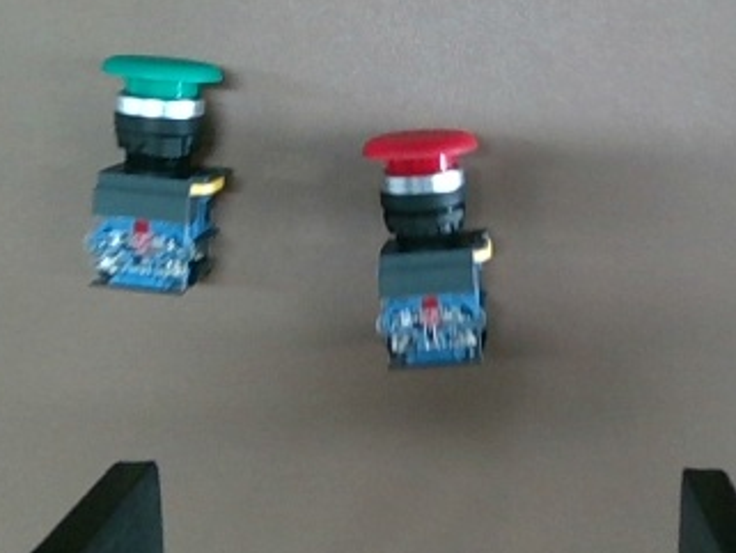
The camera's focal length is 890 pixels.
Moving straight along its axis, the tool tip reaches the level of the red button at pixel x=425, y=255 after 13.4 cm.
